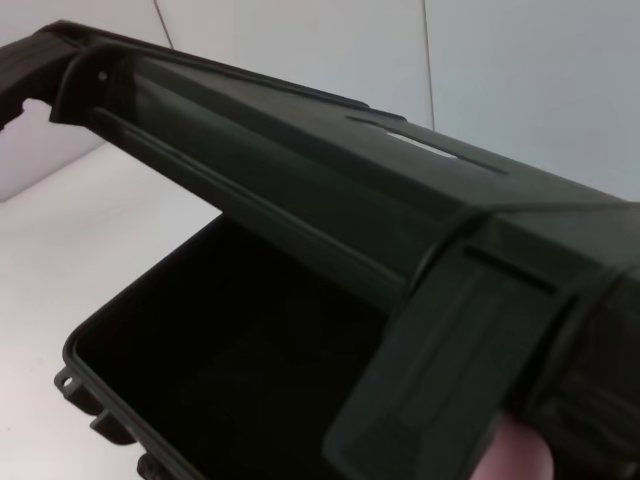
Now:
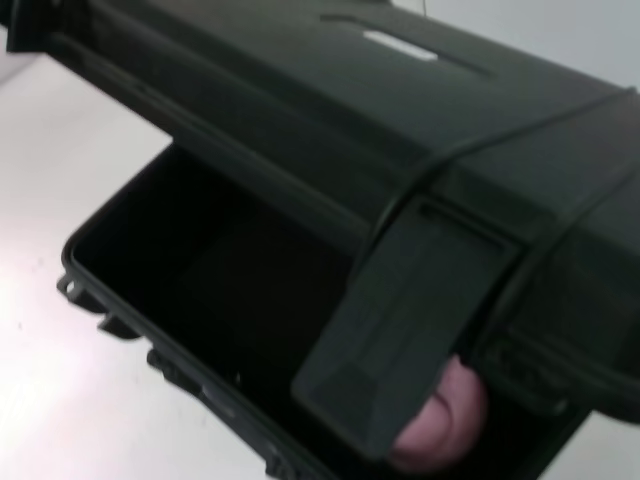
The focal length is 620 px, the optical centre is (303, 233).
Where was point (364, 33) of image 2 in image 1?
[387, 133]
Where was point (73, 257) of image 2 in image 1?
[75, 351]
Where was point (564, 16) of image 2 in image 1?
[569, 154]
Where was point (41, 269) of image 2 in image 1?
[38, 371]
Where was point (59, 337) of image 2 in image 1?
[46, 444]
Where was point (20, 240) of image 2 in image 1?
[21, 340]
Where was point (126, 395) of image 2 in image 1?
out of view
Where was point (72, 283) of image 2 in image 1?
[70, 378]
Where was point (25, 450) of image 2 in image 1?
out of view
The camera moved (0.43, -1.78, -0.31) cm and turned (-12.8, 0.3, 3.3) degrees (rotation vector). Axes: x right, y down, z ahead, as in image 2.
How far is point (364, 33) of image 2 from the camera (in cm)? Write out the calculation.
In image 1: (387, 133)
Lens distortion: small
Without the rotation = (387, 133) rotated by (12.8, -0.3, -3.3) degrees = (379, -22)
Parallax in y = -22 - 33 = -55 px
Pixels from centre = -22 - 233 = -255 px
Depth = (focal length × move down - pixels from centre × move ahead) / parallax = (620 × (-1.78) - (-255) × (-0.31)) / (-55) = (-1103.6 - 79.05) / (-55) = -1182.65 / (-55) = 21.5 cm
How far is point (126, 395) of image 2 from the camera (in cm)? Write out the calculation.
In image 1: out of view, so can't triangulate
Estimated depth ≈ 37.9 cm
